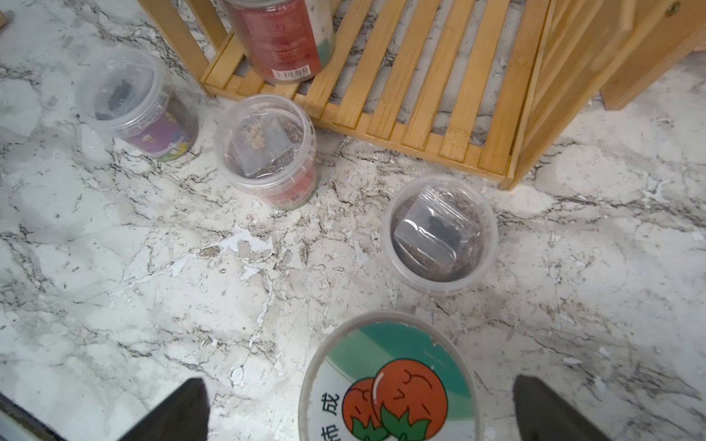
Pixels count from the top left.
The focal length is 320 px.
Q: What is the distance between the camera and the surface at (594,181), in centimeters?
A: Roughly 26 centimeters.
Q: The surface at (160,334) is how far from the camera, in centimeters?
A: Looks like 25 centimeters.
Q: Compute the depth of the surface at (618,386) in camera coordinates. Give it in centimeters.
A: Its depth is about 22 centimeters.
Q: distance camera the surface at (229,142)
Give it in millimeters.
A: Around 225 millimeters.
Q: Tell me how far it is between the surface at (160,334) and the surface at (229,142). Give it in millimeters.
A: 149 millimeters
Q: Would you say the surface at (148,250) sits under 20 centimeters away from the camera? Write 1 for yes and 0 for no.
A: 0
